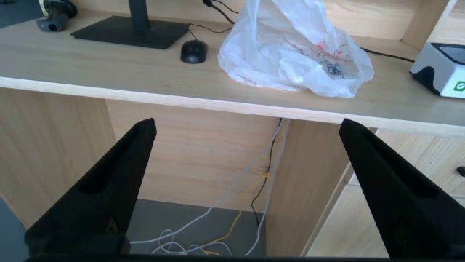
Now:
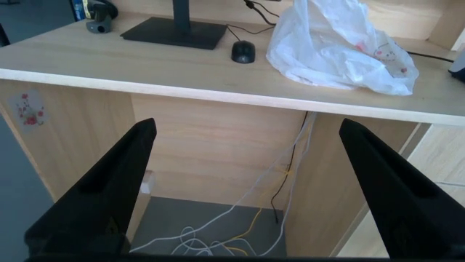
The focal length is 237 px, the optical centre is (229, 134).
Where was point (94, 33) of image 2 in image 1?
[46, 32]
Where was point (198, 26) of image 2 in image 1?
[157, 25]
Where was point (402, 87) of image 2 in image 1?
[344, 89]
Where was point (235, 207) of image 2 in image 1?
[213, 209]
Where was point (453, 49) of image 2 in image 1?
[422, 49]
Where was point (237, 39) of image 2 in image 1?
[194, 38]
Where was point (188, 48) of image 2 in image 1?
[139, 48]
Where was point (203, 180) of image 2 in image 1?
[182, 181]
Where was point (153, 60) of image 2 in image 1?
[97, 60]
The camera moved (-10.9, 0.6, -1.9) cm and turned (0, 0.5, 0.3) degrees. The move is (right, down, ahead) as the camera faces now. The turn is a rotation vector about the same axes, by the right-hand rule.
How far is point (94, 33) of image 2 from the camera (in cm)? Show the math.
In image 1: (46, 32)
Lens distortion: small
With the camera's turn undone = (46, 32) rotated by (0, -0.5, -0.3) degrees = (42, 32)
Shift in x = 42 - 94 = -52 px
Pixels from centre = 42 - 229 = -187 px
Depth = (focal length * move right - pixels from centre * move ahead) / shift = (237 * (-10.9) - (-187) * (-1.9)) / (-52) = (-2583.3 - 355.3) / (-52) = -2938.6 / (-52) = 56.5 cm
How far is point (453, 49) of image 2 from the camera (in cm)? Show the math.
In image 1: (422, 49)
Lens distortion: too large to triangulate
Estimated depth ≈ 65.1 cm
